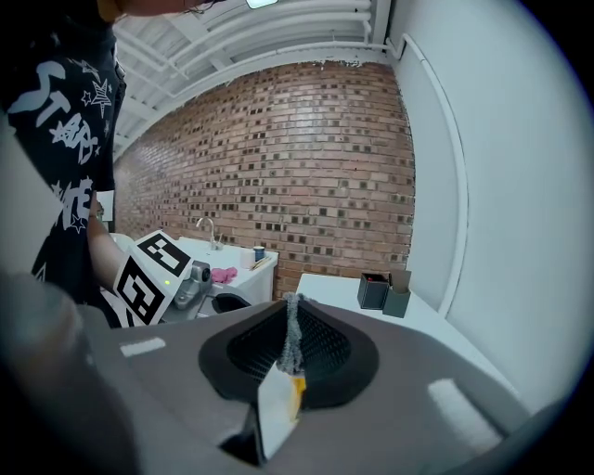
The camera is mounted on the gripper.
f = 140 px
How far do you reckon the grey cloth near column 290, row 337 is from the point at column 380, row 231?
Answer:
82.0 centimeters
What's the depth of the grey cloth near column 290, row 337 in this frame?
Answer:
9.2 centimeters
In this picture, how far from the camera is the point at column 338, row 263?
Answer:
81.1 centimeters
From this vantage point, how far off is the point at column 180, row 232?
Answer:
110.0 centimeters
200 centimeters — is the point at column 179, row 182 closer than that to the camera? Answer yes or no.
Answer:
yes
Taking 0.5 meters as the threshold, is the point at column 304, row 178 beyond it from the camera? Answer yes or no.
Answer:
yes
